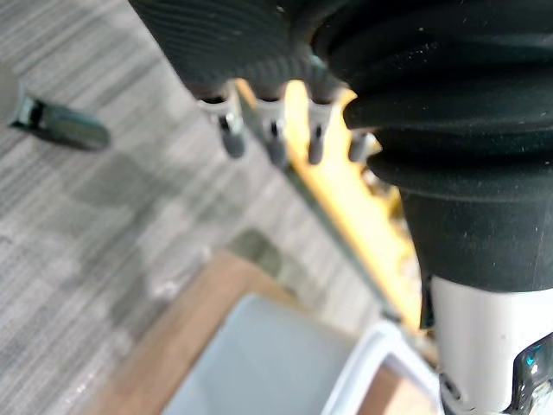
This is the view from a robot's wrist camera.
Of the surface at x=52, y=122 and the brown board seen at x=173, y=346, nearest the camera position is the surface at x=52, y=122.
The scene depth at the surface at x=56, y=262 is 461 mm.
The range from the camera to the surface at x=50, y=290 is 459 mm.
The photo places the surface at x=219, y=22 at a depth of 70 mm.
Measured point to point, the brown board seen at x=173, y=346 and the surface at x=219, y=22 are 590 mm apart.
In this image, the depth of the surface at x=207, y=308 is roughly 545 mm.
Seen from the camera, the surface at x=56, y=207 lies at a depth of 457 mm.
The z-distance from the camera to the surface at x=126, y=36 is 498 mm.
